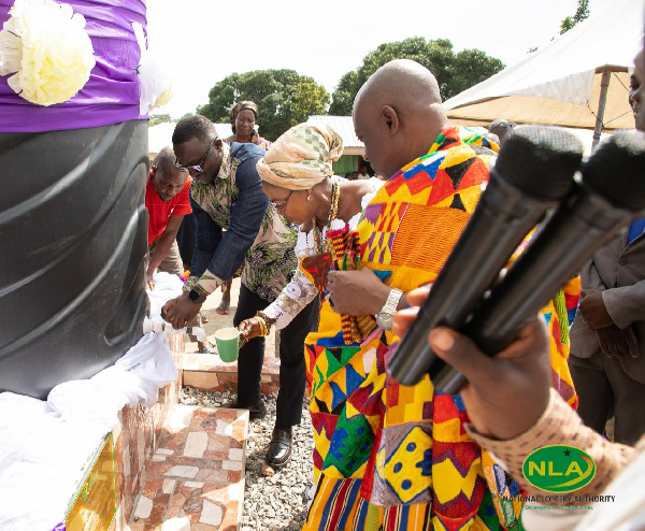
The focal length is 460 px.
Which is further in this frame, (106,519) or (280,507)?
(280,507)

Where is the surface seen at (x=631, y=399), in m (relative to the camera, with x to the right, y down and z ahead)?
(1.50, 0.65, 2.22)

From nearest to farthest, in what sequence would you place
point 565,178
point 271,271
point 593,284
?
point 565,178, point 593,284, point 271,271

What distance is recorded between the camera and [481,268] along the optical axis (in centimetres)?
52

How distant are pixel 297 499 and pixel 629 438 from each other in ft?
5.82

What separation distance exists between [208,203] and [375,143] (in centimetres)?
150

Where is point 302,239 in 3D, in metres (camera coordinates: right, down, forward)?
(-0.10, -0.13, 2.20)

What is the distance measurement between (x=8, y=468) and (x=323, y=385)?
3.25 feet

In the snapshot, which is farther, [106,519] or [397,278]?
[106,519]

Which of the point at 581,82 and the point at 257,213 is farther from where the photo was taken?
the point at 581,82

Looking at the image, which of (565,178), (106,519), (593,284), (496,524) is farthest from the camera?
(593,284)

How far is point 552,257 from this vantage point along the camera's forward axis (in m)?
0.48

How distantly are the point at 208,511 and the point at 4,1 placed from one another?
2.23 meters

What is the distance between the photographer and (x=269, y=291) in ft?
9.50

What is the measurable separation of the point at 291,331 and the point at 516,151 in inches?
94.7

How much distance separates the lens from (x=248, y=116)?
5.43m

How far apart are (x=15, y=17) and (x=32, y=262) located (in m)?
0.68

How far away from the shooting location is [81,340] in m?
1.64

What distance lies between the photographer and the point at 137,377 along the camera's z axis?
186cm

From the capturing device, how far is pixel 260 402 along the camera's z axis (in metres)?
3.27

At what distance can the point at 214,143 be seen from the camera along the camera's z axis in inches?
102

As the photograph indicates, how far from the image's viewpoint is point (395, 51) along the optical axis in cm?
2839

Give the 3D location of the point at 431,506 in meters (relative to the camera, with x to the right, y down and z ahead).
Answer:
(0.35, 0.77, 1.46)
